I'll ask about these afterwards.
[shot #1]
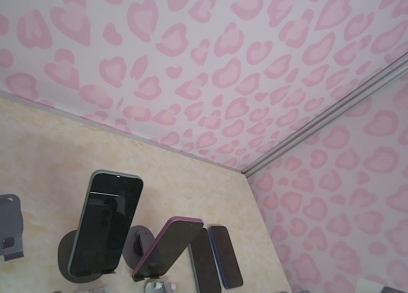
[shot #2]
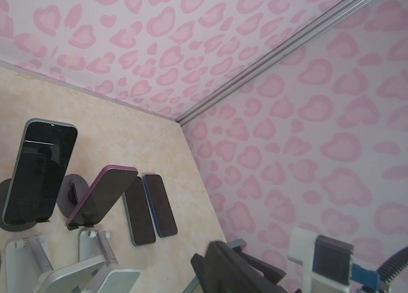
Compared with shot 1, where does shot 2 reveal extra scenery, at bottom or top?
Bottom.
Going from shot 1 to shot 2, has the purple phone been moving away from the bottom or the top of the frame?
The bottom.
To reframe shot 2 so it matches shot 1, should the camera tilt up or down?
Up.
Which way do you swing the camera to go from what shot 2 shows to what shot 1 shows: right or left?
Left.
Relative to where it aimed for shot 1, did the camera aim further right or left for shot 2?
Right.
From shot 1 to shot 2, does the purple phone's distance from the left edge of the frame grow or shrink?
Shrink.
